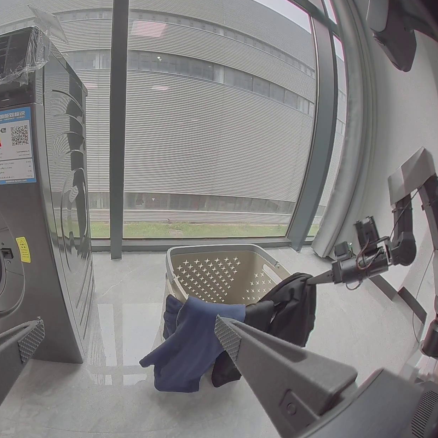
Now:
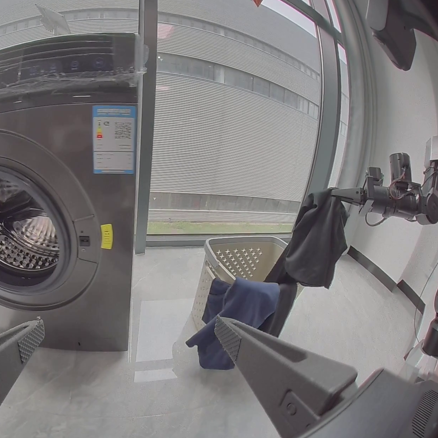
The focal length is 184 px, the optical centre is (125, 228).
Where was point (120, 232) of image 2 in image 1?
[37, 245]
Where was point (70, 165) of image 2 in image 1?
out of view
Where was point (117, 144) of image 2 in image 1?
[16, 151]
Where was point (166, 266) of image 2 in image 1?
[141, 273]
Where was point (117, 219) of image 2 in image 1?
[31, 231]
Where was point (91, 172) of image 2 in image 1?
out of view
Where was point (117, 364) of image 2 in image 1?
[72, 376]
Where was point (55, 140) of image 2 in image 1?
out of view
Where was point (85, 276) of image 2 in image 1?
[17, 288]
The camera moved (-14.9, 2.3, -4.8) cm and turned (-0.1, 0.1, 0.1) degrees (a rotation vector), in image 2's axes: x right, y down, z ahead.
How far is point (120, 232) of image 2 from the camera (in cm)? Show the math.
Match in image 1: (37, 245)
Lens distortion: too large to triangulate
Depth by eye: about 35.5 cm
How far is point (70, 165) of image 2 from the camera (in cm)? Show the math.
Match in image 1: out of view, so can't triangulate
Depth by eye: about 29.6 cm
